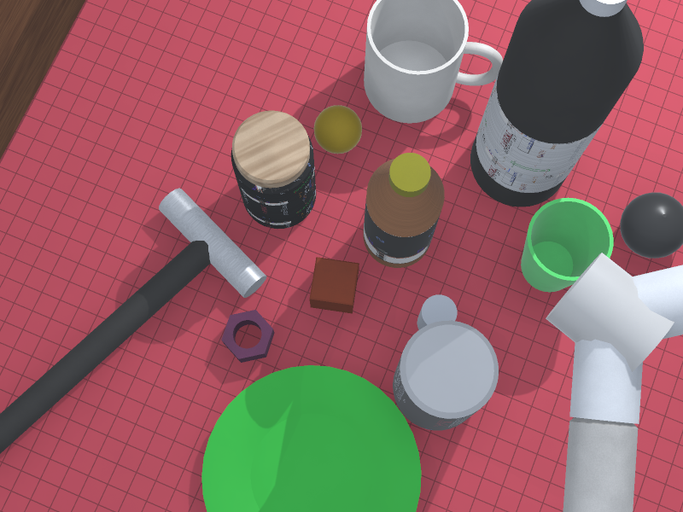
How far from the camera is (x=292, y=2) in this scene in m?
0.942

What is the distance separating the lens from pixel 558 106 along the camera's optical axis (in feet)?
2.226

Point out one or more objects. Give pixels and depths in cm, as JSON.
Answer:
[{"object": "ball", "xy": [337, 129], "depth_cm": 86.5}, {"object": "cylinder", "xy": [436, 311], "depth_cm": 81.9}]

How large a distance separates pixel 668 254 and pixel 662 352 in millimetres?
84

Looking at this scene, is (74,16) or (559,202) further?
(74,16)

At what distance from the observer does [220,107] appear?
0.915 m

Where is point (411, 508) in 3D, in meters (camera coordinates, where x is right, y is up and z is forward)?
(0.057, -0.205, 0.810)

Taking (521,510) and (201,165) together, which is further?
(201,165)

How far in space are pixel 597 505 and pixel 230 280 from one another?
14.34 inches

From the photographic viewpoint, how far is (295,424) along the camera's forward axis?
83.7 centimetres

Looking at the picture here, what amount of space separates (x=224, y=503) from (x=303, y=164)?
0.284 meters

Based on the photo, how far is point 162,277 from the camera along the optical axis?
33.36 inches

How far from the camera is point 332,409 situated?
33.00 inches

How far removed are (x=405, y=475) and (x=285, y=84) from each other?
0.369 meters

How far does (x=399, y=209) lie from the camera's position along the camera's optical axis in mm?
748

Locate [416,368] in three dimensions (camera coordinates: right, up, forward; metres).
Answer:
(0.056, -0.084, 0.743)

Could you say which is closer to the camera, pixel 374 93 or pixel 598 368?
pixel 598 368

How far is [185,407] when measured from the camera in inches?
33.26
